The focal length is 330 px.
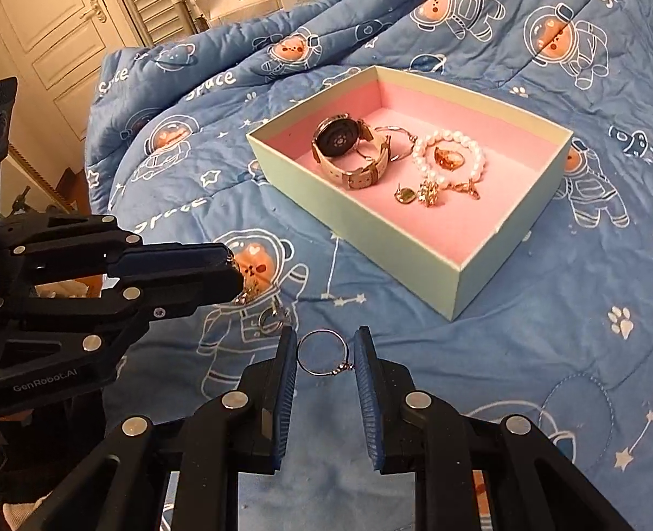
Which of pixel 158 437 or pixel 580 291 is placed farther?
pixel 580 291

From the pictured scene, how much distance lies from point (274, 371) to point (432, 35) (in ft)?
1.293

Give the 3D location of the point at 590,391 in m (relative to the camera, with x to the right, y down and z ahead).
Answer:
(0.141, 0.070, 0.128)

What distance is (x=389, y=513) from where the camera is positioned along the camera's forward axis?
0.122 metres

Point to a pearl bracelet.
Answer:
(449, 155)

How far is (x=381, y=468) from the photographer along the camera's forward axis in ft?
0.230

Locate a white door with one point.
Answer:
[53,8]

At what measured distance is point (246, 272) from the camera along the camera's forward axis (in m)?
0.224

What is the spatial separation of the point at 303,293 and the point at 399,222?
3.15 inches

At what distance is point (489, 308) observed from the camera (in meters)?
0.169

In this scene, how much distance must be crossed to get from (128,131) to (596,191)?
540 millimetres

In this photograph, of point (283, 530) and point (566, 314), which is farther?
point (566, 314)

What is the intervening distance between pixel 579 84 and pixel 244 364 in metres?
0.406

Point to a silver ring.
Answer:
(322, 353)

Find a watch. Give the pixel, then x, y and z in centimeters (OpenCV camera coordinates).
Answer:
[349, 147], at (2.0, -10.2, 27.5)

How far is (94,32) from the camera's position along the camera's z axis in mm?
1287

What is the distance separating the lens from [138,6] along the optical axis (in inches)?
37.65

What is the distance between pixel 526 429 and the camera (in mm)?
64

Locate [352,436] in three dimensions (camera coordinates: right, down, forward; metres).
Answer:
(0.013, 0.084, 0.149)

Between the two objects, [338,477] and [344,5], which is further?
[344,5]

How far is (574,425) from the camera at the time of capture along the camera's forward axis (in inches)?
4.80
